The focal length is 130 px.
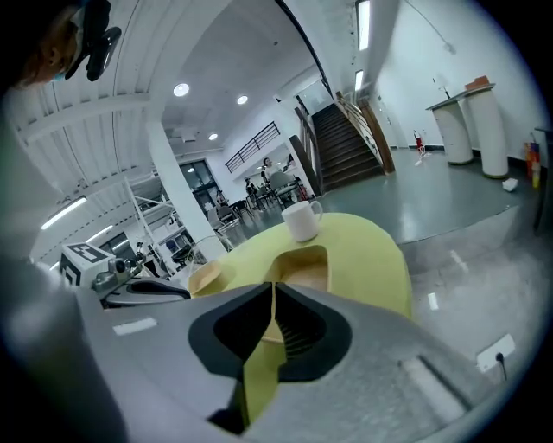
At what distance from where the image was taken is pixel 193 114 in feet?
14.230

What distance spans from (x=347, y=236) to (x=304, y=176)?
2408 millimetres

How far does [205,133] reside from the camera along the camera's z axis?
593.1cm

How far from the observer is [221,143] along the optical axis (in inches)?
287.12

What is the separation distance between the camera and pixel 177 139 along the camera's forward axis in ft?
16.139

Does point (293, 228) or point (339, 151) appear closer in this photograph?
point (293, 228)

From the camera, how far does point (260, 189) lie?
15.362 feet

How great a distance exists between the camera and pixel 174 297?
0.120m

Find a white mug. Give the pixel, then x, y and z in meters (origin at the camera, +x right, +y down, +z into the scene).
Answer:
(302,219), at (0.074, 0.005, 0.330)

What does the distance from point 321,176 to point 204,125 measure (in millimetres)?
6674

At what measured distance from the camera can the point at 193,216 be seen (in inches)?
62.84

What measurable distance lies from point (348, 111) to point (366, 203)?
3249 millimetres

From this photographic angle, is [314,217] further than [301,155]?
No

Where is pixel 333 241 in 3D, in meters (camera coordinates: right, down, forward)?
(0.141, 0.057, 0.287)

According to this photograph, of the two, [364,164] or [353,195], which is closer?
[353,195]

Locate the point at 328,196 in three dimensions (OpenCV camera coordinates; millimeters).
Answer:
(986, -372, 2227)

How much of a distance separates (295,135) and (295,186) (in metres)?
0.994

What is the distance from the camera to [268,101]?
211.40 inches
